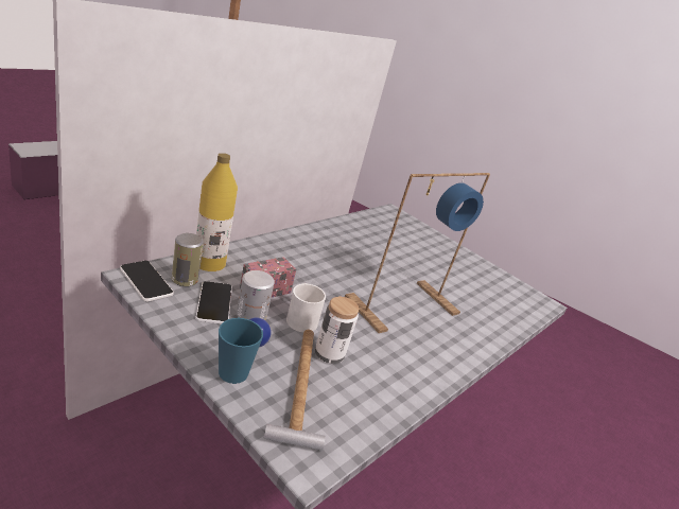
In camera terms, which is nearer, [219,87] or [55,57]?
[55,57]

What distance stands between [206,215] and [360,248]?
56.5 centimetres

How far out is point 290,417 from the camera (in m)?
1.00

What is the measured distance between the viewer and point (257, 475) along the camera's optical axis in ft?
5.53

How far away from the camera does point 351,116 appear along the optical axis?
193.0 centimetres

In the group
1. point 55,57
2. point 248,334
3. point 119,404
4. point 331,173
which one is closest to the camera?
point 248,334

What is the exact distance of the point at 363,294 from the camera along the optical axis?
144.0 centimetres

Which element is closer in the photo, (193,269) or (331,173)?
(193,269)

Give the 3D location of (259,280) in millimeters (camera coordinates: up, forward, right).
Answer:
(-60, 1179, -185)

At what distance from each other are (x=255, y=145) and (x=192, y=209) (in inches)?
11.35

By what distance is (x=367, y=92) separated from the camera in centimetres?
192.7

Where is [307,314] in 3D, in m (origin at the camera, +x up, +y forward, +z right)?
(-0.141, 1.205, -0.076)

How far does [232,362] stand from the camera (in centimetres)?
99.9

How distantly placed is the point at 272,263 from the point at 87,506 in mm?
908

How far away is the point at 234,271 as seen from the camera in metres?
1.38

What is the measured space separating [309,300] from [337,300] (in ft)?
0.55

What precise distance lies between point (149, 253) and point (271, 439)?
2.831ft

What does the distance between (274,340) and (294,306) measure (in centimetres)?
9.2

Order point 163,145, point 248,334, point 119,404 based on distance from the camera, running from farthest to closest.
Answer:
1. point 119,404
2. point 163,145
3. point 248,334

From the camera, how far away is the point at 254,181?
5.713 feet

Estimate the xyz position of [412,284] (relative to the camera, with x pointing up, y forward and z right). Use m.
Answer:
(-0.091, 1.550, 0.219)

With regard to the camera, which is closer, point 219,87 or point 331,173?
point 219,87

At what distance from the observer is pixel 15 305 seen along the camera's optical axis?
2070 millimetres
